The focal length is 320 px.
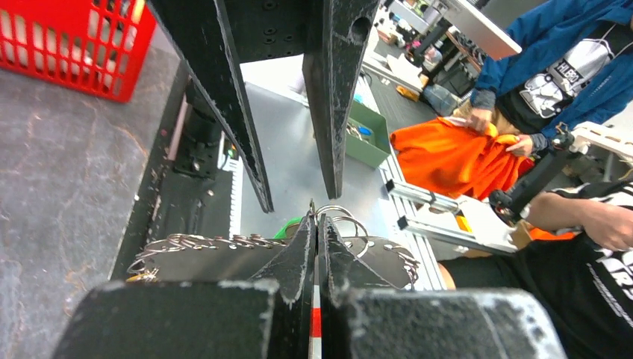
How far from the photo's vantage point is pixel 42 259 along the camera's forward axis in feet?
1.18

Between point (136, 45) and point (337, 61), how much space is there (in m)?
0.48

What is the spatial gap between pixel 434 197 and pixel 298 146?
0.39 metres

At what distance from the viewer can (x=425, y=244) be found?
75.9 cm

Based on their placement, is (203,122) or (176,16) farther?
(203,122)

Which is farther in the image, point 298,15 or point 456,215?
point 456,215

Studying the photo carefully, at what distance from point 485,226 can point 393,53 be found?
33.78 inches

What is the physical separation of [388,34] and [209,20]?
136.4 centimetres

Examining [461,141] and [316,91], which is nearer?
[316,91]

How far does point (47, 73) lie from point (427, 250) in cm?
78.7

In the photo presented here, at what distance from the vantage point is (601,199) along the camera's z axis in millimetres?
738

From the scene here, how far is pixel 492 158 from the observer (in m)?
1.14

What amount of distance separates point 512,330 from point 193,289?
0.03m

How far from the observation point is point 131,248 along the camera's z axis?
16.44 inches

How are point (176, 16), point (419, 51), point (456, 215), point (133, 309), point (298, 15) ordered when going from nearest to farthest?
point (133, 309), point (176, 16), point (298, 15), point (456, 215), point (419, 51)

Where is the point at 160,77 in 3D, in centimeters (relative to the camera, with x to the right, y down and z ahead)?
(-32.9, -20.9, 65.2)

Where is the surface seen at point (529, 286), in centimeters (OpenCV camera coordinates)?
(53.3, 27.3, 81.9)

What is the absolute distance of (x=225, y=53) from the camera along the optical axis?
4.24 inches

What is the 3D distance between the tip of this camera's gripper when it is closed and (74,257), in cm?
37.7

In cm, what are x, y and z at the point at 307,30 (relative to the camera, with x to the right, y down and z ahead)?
(-0.7, -6.9, 14.8)

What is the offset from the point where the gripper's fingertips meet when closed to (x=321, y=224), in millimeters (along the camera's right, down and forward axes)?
(2, -1, -21)

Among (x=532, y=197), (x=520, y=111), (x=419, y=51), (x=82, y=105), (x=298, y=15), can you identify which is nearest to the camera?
(x=298, y=15)

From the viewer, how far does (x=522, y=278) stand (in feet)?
2.77

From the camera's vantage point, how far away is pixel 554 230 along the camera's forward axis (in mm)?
820

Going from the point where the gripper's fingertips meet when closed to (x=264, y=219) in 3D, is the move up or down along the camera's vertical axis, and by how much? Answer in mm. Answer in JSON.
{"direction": "down", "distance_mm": 50}

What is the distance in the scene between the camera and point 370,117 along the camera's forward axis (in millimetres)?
957

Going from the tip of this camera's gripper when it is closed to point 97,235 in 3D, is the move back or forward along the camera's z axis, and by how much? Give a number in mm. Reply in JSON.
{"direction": "forward", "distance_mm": 257}
